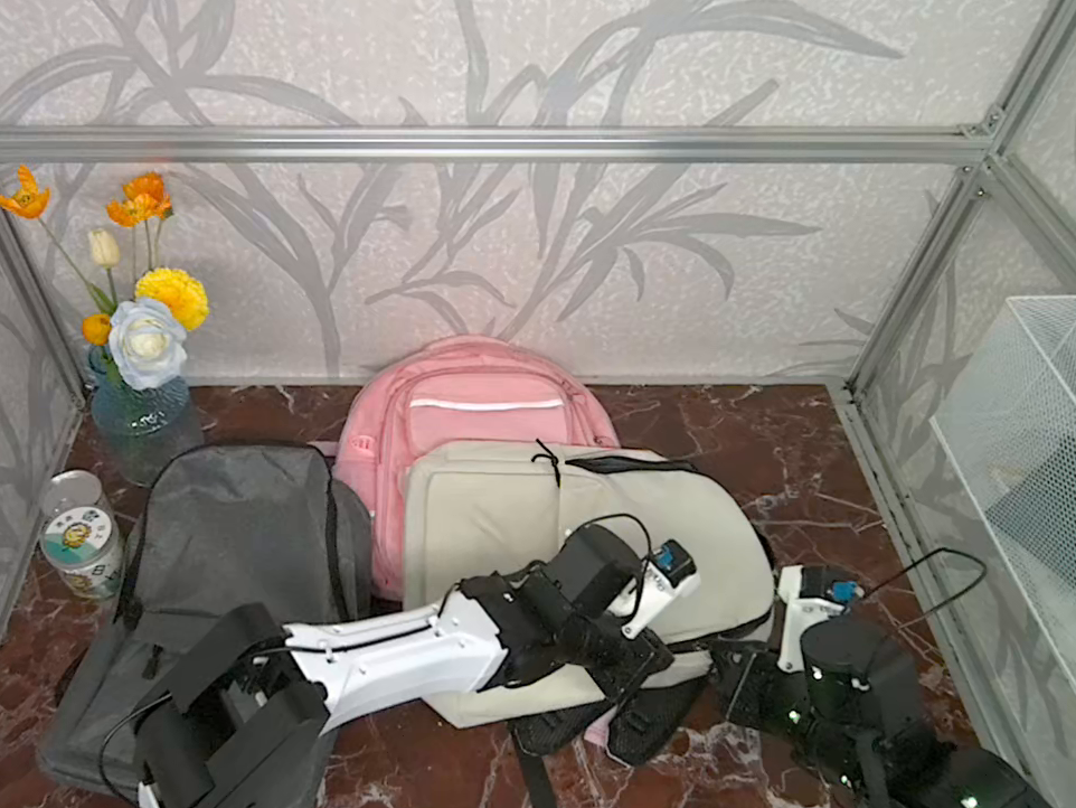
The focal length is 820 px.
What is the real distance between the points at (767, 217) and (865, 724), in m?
0.725
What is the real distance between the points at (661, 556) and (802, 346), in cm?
65.9
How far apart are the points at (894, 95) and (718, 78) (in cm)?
20.5
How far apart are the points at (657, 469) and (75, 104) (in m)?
0.812
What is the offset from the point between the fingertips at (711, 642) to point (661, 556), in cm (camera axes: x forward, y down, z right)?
-3.3, -8.4, -5.6
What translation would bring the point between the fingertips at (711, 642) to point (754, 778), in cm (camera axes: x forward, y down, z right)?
9.7, 16.4, 7.7
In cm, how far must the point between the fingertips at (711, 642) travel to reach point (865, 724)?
21.6
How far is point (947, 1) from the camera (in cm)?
86.4
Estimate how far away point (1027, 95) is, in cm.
90.4
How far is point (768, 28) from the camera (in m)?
0.889
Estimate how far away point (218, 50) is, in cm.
90.2
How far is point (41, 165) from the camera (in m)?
0.994
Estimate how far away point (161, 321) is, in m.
0.813
